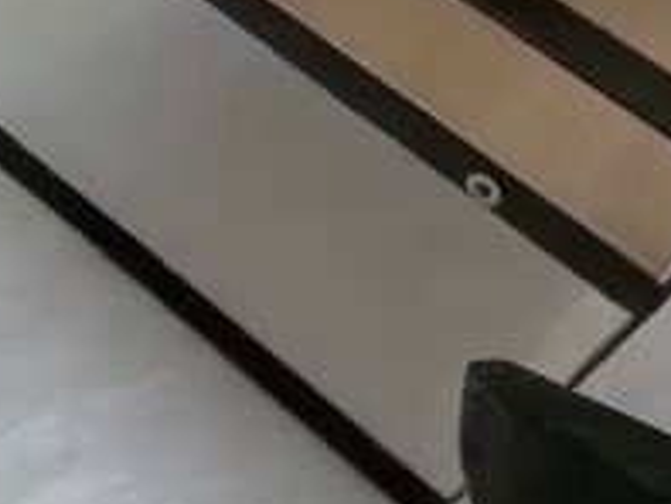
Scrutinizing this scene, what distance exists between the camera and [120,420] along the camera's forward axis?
12.72 inches

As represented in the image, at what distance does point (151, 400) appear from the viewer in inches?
12.93

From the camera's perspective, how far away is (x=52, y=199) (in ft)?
1.147

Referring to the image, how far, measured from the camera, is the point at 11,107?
365mm

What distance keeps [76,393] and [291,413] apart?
65 mm

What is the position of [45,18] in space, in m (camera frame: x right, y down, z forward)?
(-0.105, -0.085, 0.387)

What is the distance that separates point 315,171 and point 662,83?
19.6 cm

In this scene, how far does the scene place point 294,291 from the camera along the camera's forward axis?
0.354m

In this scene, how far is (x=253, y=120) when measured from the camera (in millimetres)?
383

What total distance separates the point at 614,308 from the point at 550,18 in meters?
0.067

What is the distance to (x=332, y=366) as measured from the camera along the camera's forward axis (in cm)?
34.4

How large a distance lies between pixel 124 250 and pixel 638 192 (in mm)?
184

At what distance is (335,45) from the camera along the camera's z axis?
0.223 m

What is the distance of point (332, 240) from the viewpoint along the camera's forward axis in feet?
1.204

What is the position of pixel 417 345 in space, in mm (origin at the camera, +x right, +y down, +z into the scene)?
(23, 29, 355)

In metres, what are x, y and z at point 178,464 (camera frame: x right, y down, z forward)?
(-0.046, 0.062, 0.321)

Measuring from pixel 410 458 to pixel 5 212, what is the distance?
0.483 ft
